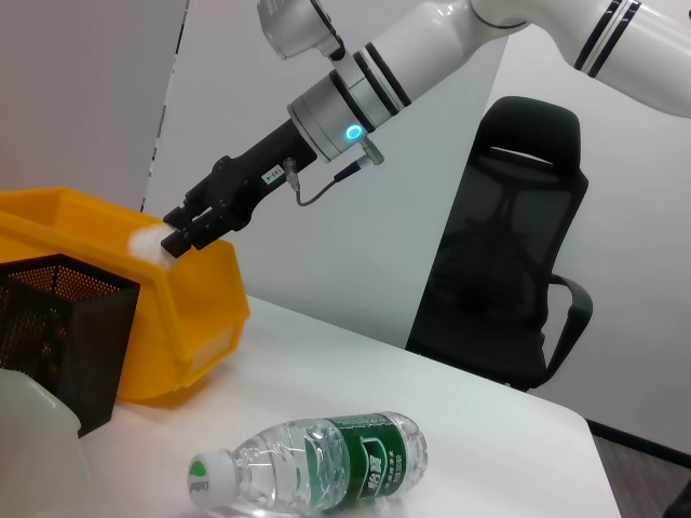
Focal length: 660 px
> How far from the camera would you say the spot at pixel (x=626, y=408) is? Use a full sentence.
The z-distance from the camera to the spot at pixel (x=626, y=408) is 2.54 metres.
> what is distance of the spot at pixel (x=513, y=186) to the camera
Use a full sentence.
Looking through the camera, the spot at pixel (x=513, y=186) is about 2.27 metres away.
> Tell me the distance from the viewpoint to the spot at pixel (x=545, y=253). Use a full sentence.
The photo places the spot at pixel (x=545, y=253) at a depth of 2.26 metres.
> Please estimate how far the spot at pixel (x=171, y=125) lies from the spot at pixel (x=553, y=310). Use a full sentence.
Taking depth into account, the spot at pixel (x=171, y=125) and the spot at pixel (x=553, y=310) are 1.75 metres apart.
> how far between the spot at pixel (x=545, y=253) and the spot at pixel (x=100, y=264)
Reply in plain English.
Straight-line distance, the spot at pixel (x=545, y=253) to the spot at pixel (x=100, y=264): 1.98 metres.
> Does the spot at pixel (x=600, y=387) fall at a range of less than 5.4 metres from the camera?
Yes.
